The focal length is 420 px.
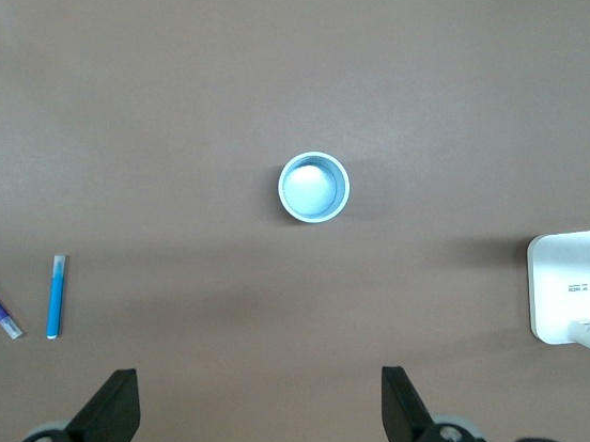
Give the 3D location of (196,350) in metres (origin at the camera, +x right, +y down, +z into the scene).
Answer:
(-0.155, 0.203, 0.642)

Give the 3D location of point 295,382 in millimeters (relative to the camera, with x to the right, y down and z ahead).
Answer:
(1, 255, 648)

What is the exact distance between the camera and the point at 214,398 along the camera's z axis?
0.649 metres

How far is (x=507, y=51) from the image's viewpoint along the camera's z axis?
23.90 inches

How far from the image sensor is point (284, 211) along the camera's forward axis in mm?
624

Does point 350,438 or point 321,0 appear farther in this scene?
point 350,438

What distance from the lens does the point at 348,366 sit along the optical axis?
0.646 metres

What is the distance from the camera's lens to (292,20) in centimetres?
60.0

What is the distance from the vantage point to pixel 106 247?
626mm

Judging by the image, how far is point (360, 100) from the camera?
61.1 centimetres

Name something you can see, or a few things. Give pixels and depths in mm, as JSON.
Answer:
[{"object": "blue cup", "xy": [312, 187], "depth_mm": 613}]

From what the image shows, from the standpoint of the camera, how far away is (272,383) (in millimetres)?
648

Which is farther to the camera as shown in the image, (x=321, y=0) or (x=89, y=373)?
(x=89, y=373)

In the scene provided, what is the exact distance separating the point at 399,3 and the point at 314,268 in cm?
40.7

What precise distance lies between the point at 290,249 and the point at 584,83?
497 millimetres

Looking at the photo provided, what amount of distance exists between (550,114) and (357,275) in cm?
37.3

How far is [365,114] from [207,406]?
0.514 meters

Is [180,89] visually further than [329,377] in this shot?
No
